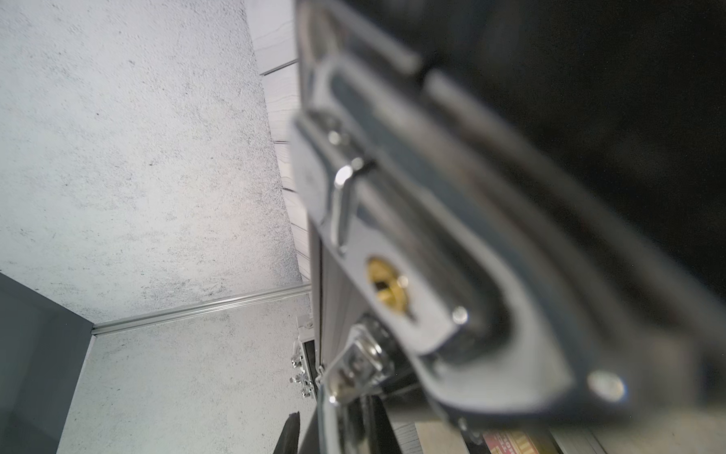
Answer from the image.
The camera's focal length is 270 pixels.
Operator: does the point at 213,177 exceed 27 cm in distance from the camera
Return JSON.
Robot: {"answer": true}
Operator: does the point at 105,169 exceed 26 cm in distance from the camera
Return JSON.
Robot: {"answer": true}
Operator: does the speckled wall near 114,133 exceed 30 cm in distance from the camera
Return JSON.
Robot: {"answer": true}
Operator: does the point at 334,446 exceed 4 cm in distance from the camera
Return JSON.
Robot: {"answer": true}
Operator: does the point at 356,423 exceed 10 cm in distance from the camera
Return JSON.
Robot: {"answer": false}
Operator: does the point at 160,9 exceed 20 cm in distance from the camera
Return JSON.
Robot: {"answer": true}
